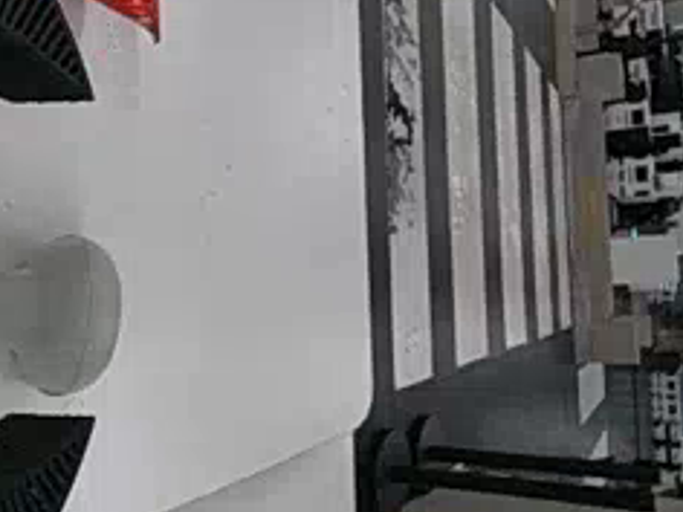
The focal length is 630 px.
Looking at this photo, what's the depth of point x=641, y=195, in metres? Tell me briefly. -> Maybe 8.56m.
Please tell me the depth of point x=606, y=319 as seen from the camera. [metres] Tell me briefly. -> 6.76m, roughly.
Which one is more in the foreground, point x=230, y=496 or the scanner at x=70, y=316? Tell me briefly. -> Closer: the scanner at x=70, y=316
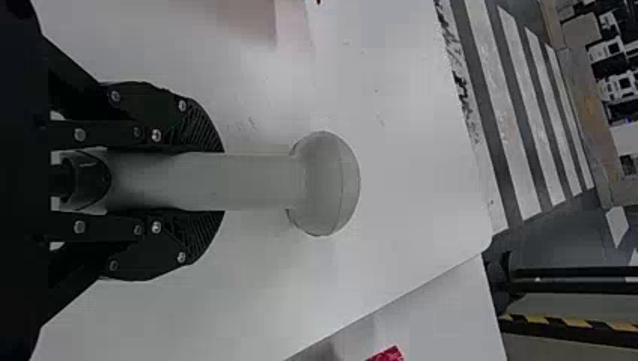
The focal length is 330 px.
Looking at this photo, what's the depth of the scanner at x=324, y=184, in metres? Tell me briefly. -> Maybe 0.22m.
Please tell me the depth of point x=559, y=134 as seen from the camera. [metres] Tell me briefly. -> 4.13m, roughly.
Which one is more in the foreground, point x=497, y=346 or point x=506, y=26? Tell me briefly. -> Closer: point x=497, y=346
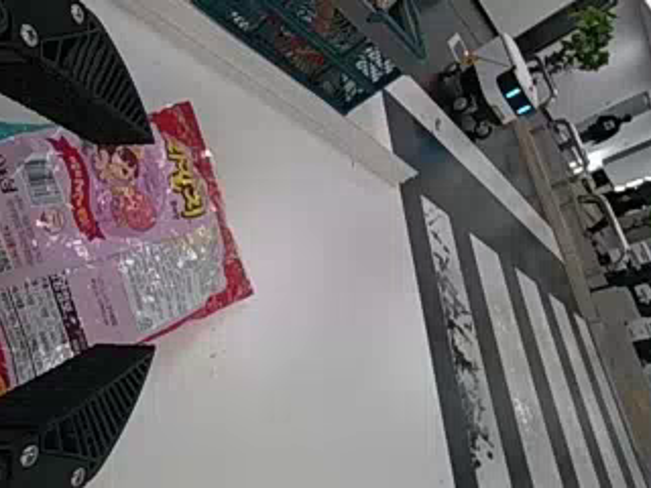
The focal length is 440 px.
Looking at this photo, what's the depth of point x=155, y=466, in metres? Tell me briefly. -> Maybe 0.30m.
Please tell me the depth of point x=570, y=373 as seen from the camera. [metres] Tell me briefly. -> 4.23m, roughly.
Which one is more in the foreground, point x=241, y=318 or point x=558, y=432? Tell me briefly. -> Closer: point x=241, y=318
